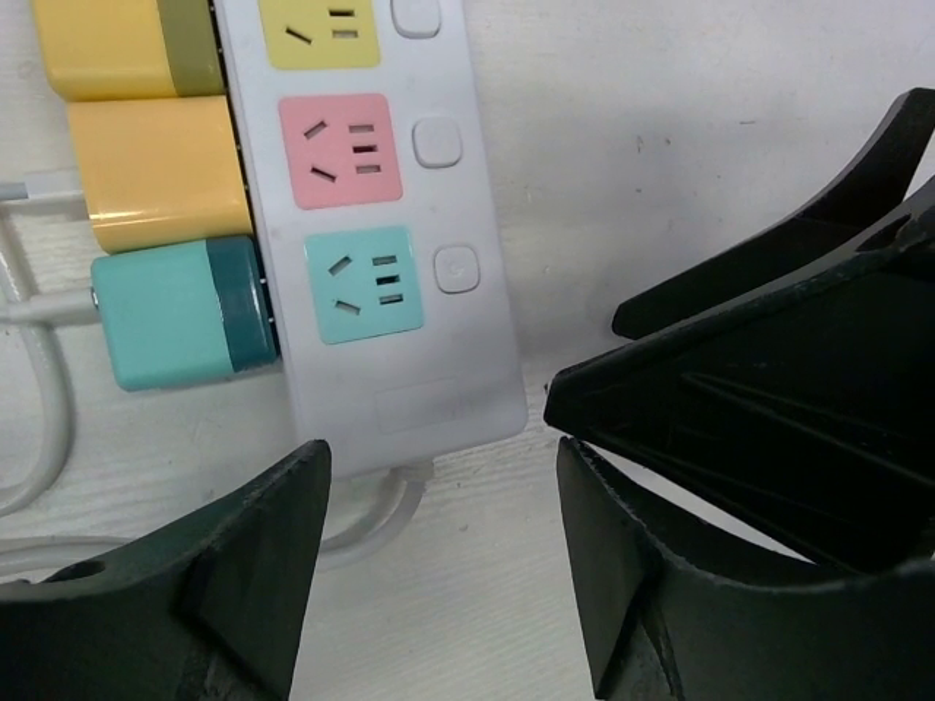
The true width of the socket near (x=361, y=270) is 3 cm.
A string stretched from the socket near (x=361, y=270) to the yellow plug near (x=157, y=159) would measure 6 cm.
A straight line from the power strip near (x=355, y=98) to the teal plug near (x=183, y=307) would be 8 cm long.
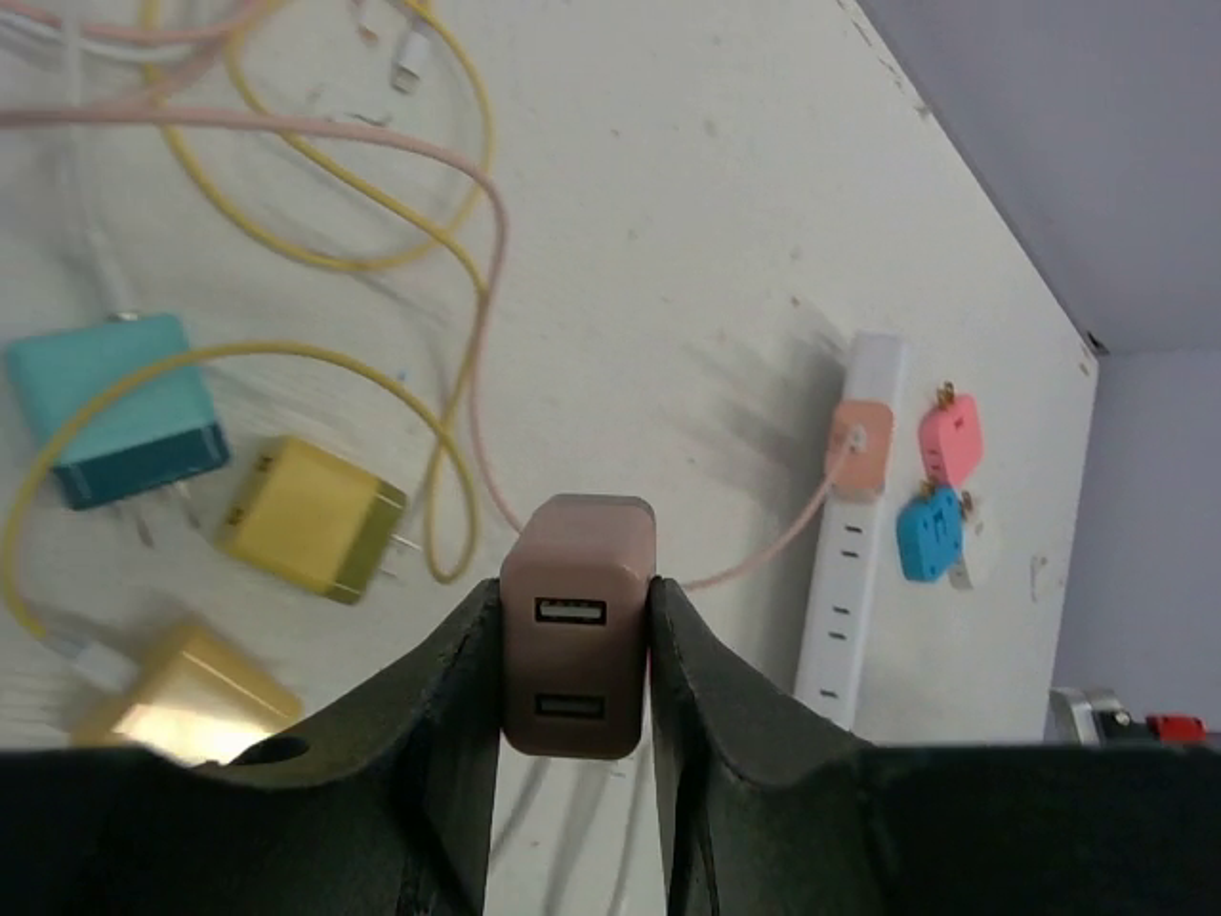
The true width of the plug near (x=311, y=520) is 5 cm.
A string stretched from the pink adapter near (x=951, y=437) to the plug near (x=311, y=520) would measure 46 cm.
